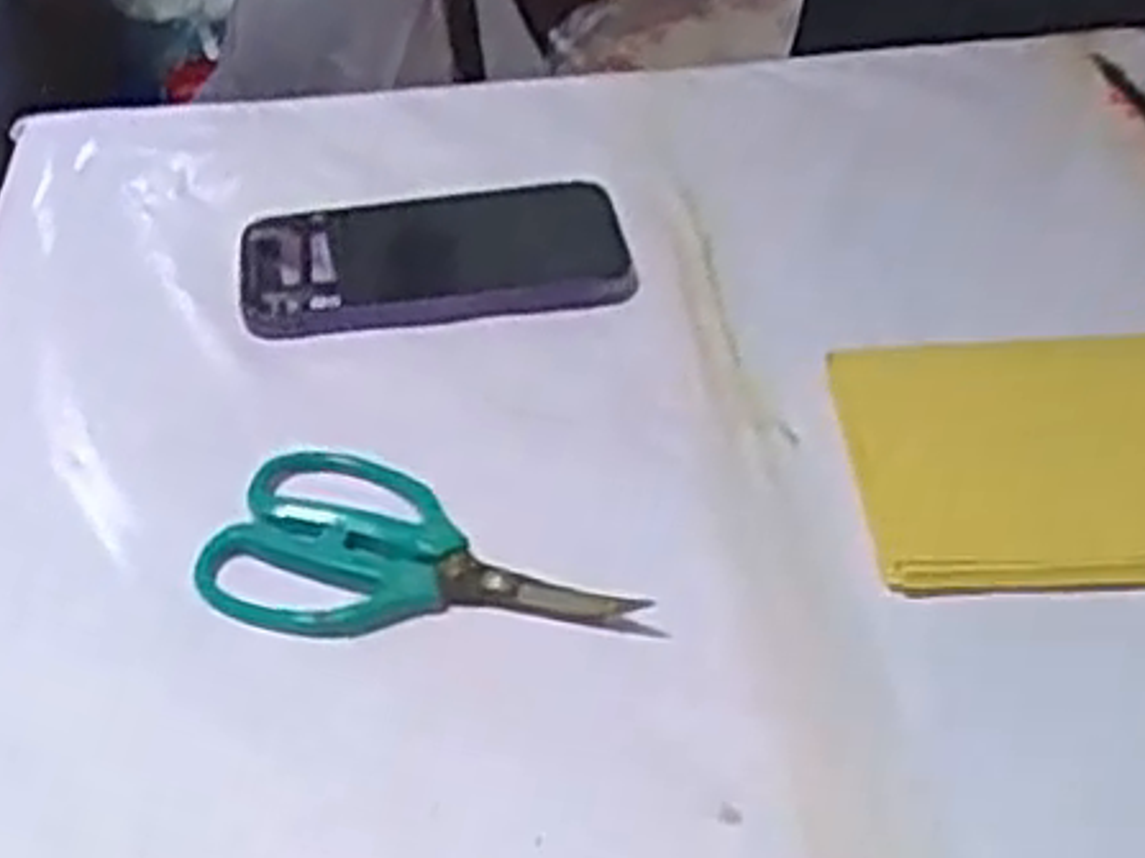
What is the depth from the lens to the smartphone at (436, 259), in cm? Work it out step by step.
Edge pixels: (240, 282), (625, 238)
Real size across the view ≈ 16.8 cm
Size in the image = √((625 - 240)² + (282 - 238)²) = 388 px
Focal length ≈ 1600 px
Distance = focal length × real size / size in the image = 1600 × 16.8 / 388 = 69.3 cm
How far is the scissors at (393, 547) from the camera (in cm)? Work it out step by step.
Edge pixels: (204, 601), (649, 601)
Real size across the view ≈ 15.3 cm
Size in the image = 649 - 204 = 445 px
Distance = focal length × real size / size in the image = 1600 × 15.3 / 445 = 55.0 cm
